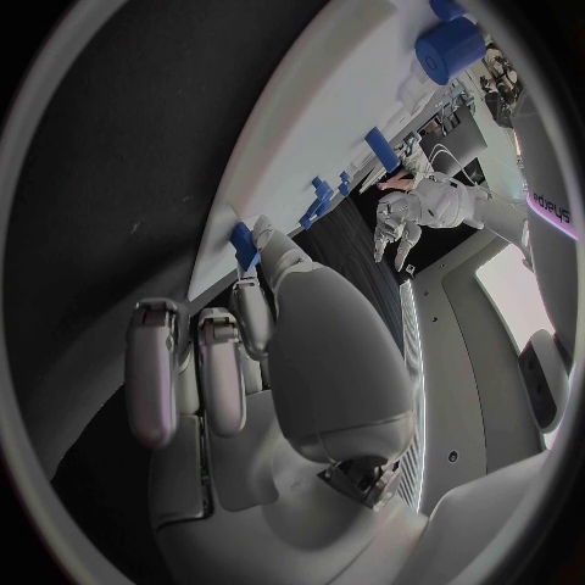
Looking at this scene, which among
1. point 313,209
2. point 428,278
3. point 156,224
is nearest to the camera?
point 156,224

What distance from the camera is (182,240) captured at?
0.09 m

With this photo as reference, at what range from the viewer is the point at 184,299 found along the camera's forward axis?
0.532 feet

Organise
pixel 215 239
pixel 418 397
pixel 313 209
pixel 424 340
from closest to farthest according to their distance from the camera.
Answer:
1. pixel 215 239
2. pixel 313 209
3. pixel 418 397
4. pixel 424 340

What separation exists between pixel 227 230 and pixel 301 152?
0.237ft

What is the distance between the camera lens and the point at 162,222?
0.214 feet

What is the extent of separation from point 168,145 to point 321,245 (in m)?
1.13

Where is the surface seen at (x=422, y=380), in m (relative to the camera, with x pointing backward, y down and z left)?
(-1.225, 0.715, -1.345)

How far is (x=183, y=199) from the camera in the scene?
0.219 feet

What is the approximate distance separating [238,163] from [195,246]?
2.53 inches

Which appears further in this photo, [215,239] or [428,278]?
[428,278]

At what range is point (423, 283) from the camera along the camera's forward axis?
87.44 inches

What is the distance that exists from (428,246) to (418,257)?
246 millimetres

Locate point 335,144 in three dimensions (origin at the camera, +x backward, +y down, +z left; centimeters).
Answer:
(-9.7, -8.4, -3.4)

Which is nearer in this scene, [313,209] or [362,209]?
[313,209]

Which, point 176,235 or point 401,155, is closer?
point 176,235

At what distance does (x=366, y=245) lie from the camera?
1.96 metres

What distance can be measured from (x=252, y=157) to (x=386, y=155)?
0.13 m

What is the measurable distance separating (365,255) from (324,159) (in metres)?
1.88

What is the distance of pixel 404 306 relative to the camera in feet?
7.39

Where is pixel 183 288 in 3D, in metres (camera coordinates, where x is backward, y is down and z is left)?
(-0.140, -0.003, 0.100)

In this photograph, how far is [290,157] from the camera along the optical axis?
2.93 inches

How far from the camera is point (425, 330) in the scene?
1627 mm
